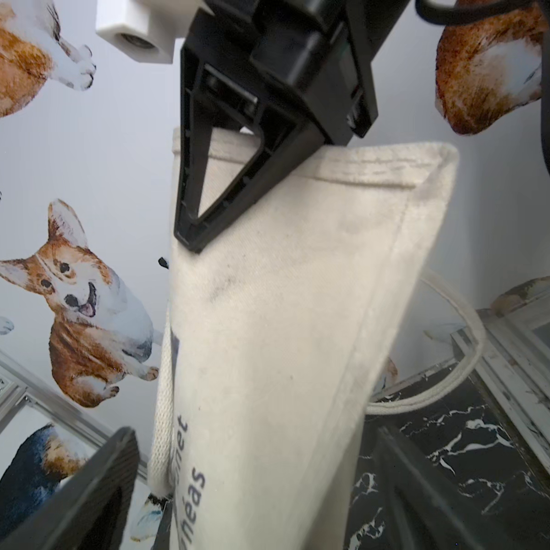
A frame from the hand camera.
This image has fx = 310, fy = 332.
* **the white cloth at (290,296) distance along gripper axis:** 3.6 centimetres
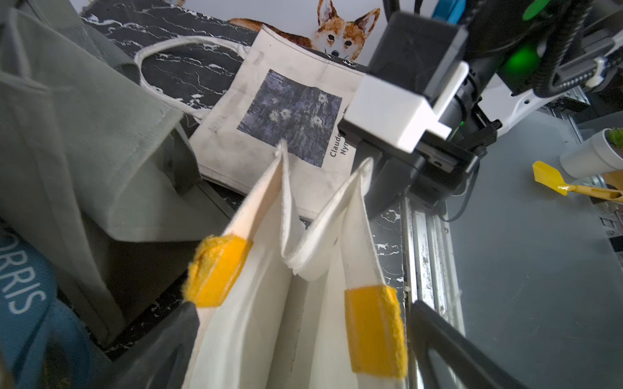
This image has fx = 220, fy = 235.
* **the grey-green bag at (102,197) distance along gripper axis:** 5.6 centimetres
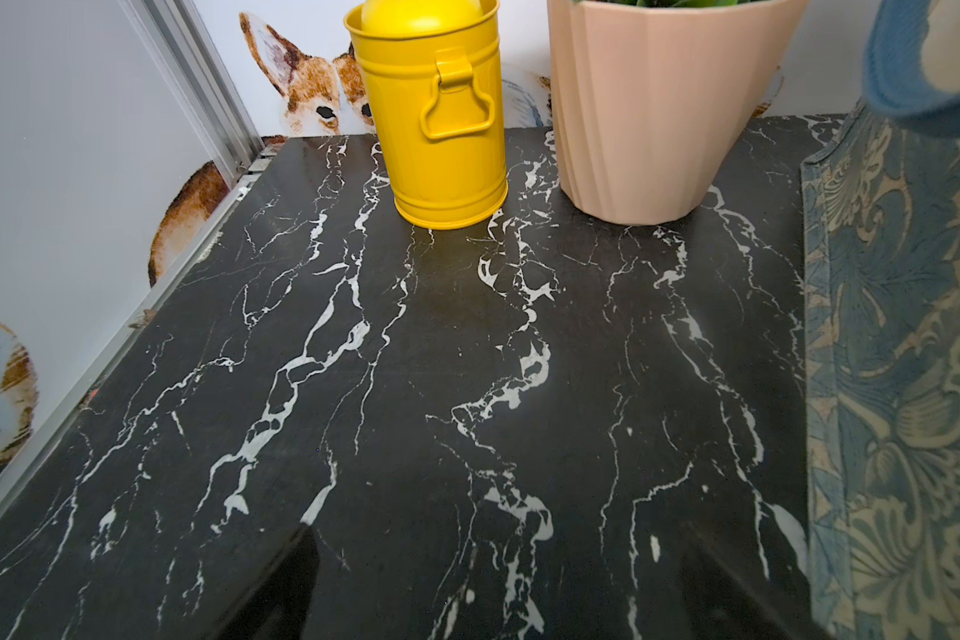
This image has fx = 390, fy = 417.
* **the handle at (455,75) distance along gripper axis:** 18.3 centimetres
